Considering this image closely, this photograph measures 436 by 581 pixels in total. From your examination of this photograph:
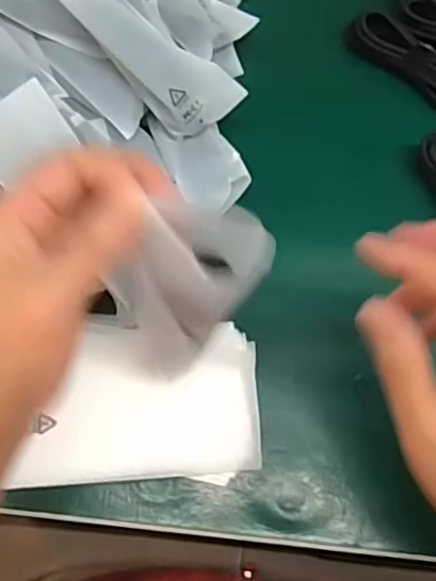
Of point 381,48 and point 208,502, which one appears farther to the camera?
point 381,48

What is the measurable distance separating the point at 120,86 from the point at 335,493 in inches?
11.07

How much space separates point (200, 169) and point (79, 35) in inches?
4.52

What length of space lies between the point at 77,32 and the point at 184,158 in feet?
0.341

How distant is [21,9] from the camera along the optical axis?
1.240 feet

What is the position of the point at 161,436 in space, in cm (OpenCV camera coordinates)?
(-3.3, 8.5, 38.1)

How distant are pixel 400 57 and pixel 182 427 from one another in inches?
11.61

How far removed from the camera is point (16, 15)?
0.380 m

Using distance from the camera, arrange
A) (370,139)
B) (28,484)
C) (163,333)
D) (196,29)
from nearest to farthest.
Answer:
1. (163,333)
2. (28,484)
3. (196,29)
4. (370,139)

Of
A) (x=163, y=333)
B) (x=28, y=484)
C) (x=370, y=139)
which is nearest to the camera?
(x=163, y=333)

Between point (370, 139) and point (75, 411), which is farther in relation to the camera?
point (370, 139)

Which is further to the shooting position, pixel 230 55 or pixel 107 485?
pixel 230 55

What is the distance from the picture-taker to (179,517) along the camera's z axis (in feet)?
1.218

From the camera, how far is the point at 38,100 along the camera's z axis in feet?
1.146

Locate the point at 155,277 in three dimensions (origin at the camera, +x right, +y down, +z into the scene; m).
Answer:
(-0.028, -0.006, 0.285)

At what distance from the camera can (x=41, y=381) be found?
0.809ft

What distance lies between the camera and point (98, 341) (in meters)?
0.386

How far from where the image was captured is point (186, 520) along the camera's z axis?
1.217 feet

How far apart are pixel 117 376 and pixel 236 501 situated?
98 mm

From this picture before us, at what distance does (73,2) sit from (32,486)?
0.282 metres

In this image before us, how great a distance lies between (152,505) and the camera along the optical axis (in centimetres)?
37.2

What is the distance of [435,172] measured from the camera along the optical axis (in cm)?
41.8

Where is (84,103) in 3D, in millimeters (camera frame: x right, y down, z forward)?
(-87, -122, 405)
